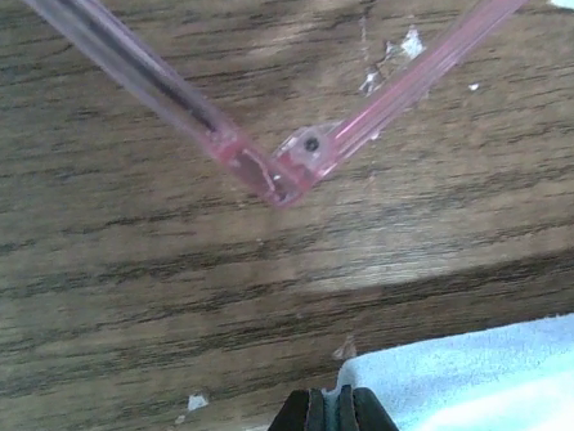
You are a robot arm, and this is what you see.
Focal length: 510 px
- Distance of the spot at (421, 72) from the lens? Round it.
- approx. 0.10 m
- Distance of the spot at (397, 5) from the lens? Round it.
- approx. 0.10 m
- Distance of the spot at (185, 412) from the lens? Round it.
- approx. 0.11 m
